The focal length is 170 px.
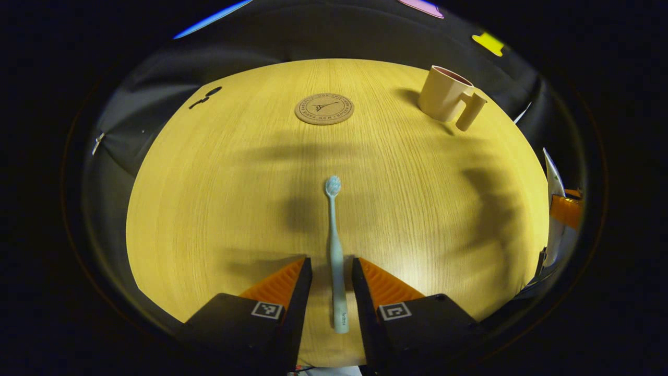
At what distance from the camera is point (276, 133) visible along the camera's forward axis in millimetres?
201

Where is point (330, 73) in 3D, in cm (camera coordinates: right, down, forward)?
(-0.9, -30.1, 28.2)

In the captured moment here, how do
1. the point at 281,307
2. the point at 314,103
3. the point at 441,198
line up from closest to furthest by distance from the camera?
the point at 281,307 < the point at 441,198 < the point at 314,103

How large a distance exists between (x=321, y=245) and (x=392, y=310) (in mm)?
94

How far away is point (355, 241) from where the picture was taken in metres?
0.146

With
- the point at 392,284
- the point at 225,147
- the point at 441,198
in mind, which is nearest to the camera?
the point at 392,284

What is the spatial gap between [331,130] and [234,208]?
15.7 cm

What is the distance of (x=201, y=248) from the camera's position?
0.138m

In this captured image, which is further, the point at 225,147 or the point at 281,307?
the point at 225,147

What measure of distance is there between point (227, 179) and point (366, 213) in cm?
16.6

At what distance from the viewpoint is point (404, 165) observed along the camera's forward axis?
0.586 feet

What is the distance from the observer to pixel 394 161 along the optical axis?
0.181m

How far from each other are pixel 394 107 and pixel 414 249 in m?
0.233

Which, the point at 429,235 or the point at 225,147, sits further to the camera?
the point at 225,147

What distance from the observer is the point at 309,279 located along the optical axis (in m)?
0.116

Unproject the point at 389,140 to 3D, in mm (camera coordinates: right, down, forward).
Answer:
(69, -76, 194)

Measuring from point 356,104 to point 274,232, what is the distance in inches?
9.19

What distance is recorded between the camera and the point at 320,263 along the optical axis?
0.454 ft

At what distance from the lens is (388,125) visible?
0.205 m

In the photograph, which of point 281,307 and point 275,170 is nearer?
point 281,307

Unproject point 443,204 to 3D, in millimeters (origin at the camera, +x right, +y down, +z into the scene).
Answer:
(123, 15, 158)

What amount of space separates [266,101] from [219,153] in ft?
0.440

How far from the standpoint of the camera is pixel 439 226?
14.9cm
